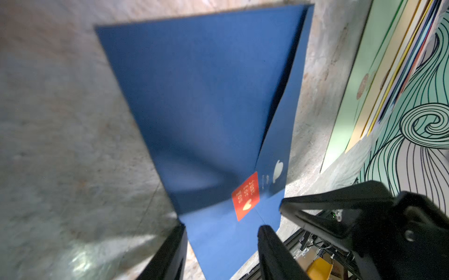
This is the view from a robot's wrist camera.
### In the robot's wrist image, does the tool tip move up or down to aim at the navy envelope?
up

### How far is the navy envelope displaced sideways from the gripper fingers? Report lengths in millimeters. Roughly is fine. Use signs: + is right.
-8

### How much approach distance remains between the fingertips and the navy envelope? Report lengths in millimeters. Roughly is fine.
10

